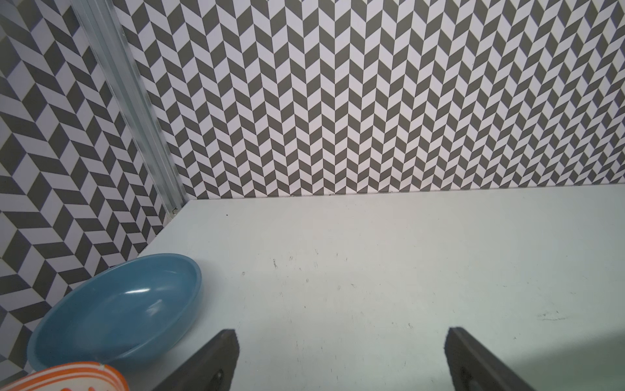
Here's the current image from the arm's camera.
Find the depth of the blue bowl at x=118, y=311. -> Looks like 23.4 cm.
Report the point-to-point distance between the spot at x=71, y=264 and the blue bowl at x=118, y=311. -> 12.3 cm or so.
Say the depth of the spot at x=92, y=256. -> The camera is 30.6 cm from the spot at x=92, y=256.
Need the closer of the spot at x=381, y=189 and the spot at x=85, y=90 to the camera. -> Should be the spot at x=85, y=90.
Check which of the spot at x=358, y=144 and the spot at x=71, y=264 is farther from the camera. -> It's the spot at x=358, y=144.
